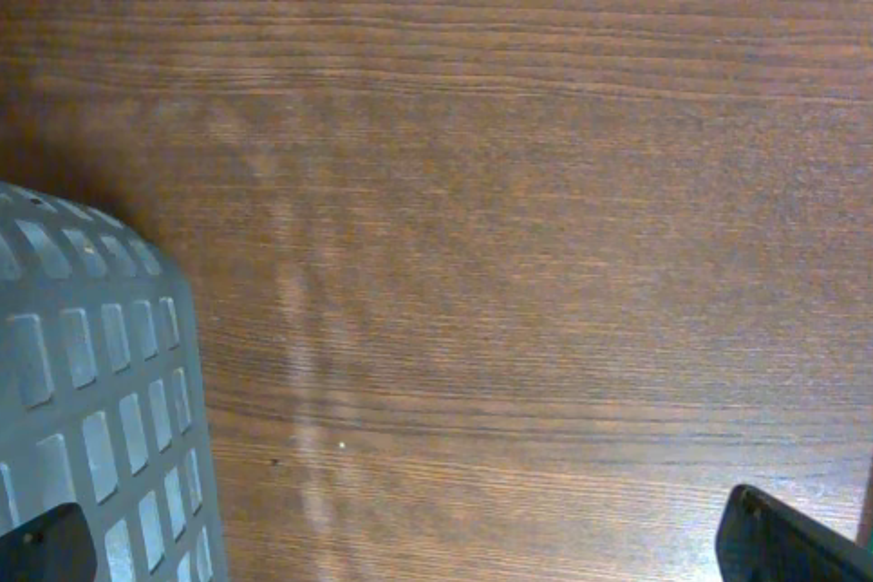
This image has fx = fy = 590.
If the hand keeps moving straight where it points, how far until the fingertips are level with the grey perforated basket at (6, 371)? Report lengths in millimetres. ~60 mm
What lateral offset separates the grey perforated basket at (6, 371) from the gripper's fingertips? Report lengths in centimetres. 9.9 cm left
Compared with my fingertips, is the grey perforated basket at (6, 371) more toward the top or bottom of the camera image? top
